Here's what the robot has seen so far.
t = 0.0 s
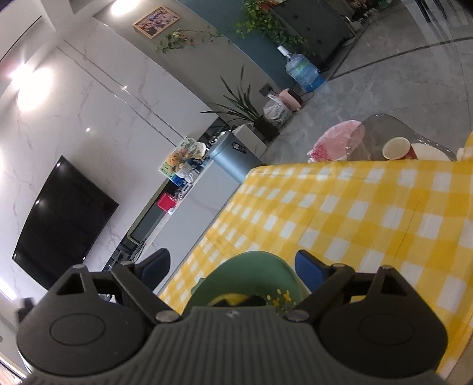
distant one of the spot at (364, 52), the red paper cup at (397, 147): The spot at (364, 52)
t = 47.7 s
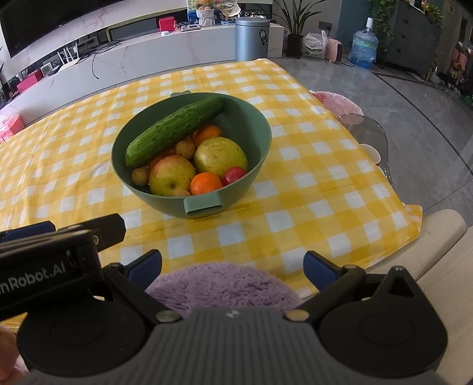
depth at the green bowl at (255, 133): 0.3 m
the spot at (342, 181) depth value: 0.3 m
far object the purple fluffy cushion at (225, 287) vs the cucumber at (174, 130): The cucumber
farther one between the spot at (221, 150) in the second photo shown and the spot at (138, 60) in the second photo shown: The spot at (138, 60) in the second photo shown
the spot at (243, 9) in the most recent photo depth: 1.3 m
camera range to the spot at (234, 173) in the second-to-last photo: 1.6 m
